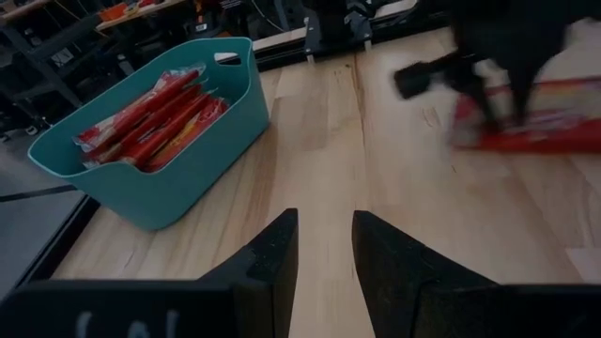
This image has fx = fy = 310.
Compare the depth of the spot at pixel [568, 203] and the spot at pixel [506, 149]; which is closer to the camera? the spot at pixel [568, 203]
In this picture, how far from the camera is the held bag at [539, 118]? No need to be exact. 12 in
Which is nearer to the camera, would you say: the spot at pixel [362, 316] or the tub at [178, 178]? the spot at pixel [362, 316]
distance camera the spot at pixel [410, 116]
No need to be exact. 15 in
Measure how far the tub at [178, 178] and the spot at pixel [362, 316] are from each other. No need to be exact. 9 in
Estimate the distance that separates the held bag at [539, 118] and the spot at pixel [507, 69]. No need to be exact. 4 in
